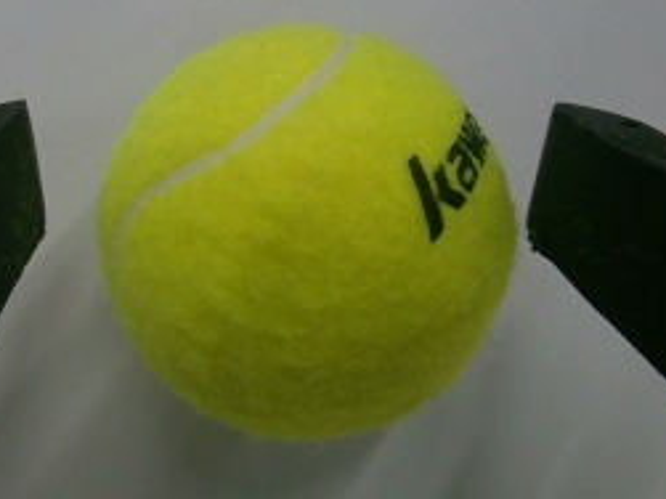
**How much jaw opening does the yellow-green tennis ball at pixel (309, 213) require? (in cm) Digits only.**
6

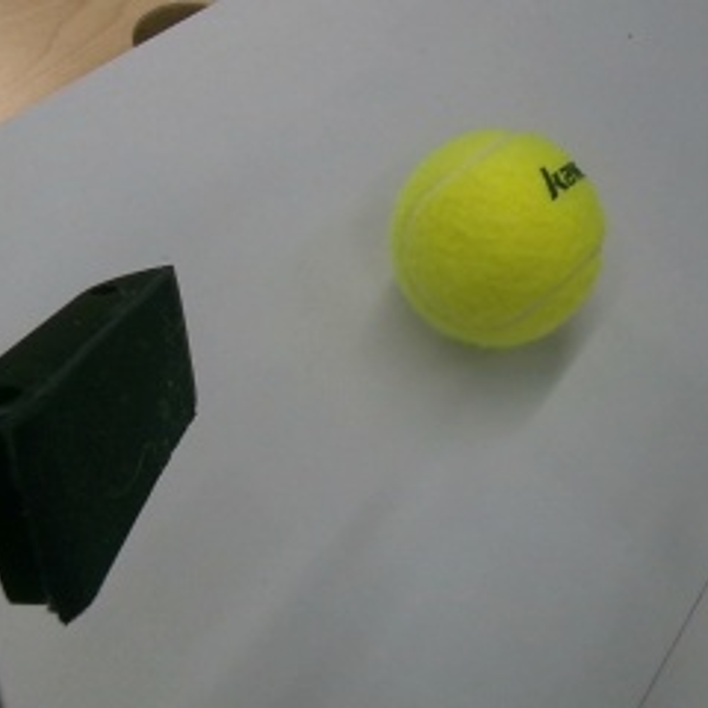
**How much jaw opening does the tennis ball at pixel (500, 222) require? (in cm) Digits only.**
6

